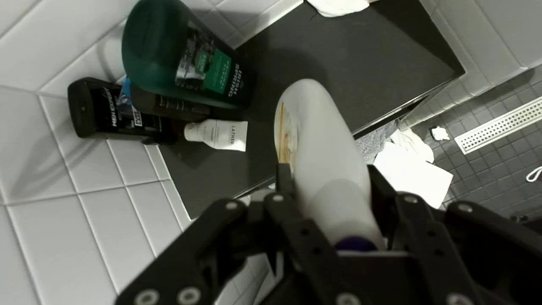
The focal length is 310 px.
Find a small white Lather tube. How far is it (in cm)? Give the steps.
Location: (220, 135)
Edge pixels: (183, 131), (246, 136)
Size in pixels = sqrt((246 - 183)**2 + (136 - 131)**2) = 63 px
Actual size ~ 10.1 cm
Distance = focal length * actual size / size in pixels = 310 * 10.1 / 63 = 49.7 cm
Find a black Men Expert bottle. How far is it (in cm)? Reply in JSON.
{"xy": [105, 110], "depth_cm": 38.9}
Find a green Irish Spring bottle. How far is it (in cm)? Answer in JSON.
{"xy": [161, 50], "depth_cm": 27.1}
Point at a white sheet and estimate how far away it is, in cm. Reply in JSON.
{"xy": [415, 174], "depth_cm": 125.9}
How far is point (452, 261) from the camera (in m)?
0.08
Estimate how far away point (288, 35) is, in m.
0.47
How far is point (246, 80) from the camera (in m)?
0.45
